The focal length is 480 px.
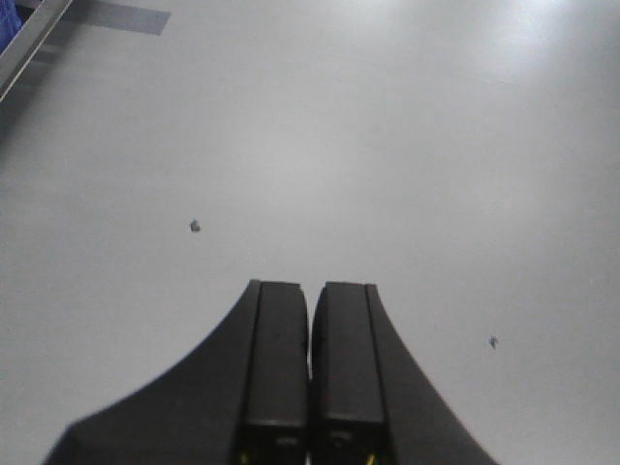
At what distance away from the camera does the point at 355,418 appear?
7.3 centimetres

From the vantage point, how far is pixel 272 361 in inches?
3.32

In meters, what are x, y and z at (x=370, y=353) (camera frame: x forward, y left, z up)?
(0.088, -0.013, -0.026)

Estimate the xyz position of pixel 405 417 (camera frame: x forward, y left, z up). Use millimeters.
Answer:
(71, -16, -31)

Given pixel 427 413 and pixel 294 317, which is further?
pixel 294 317

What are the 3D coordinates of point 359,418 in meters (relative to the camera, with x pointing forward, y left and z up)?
(0.073, -0.009, -0.031)

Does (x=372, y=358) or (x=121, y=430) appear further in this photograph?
(x=372, y=358)

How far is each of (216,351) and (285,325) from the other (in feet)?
0.052

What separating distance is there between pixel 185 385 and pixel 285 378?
17 mm

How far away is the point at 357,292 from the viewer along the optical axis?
0.352ft

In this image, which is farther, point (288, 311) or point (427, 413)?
point (288, 311)

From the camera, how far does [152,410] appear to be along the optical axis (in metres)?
0.065

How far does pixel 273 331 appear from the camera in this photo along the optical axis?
93 mm

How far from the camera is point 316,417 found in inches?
3.02

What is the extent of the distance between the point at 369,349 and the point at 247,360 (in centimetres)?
2.3

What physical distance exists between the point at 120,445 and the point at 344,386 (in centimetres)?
3.7

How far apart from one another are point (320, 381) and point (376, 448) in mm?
14

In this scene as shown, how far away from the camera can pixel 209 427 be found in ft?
0.206

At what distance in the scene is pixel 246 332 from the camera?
3.60 inches

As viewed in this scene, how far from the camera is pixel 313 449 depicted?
0.079 metres
